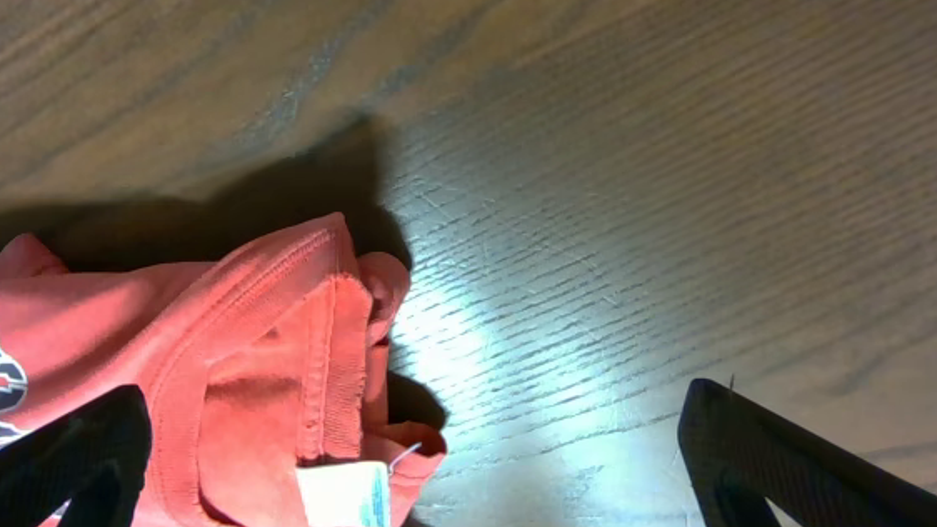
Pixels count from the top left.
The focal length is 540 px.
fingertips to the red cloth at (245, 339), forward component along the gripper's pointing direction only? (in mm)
83 millimetres
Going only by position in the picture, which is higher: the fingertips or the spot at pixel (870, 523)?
the fingertips
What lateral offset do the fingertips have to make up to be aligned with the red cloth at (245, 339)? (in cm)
5.8 centimetres to the left
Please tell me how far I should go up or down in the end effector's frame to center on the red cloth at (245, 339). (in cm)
4.2 centimetres down
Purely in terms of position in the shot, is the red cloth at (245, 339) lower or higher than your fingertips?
higher
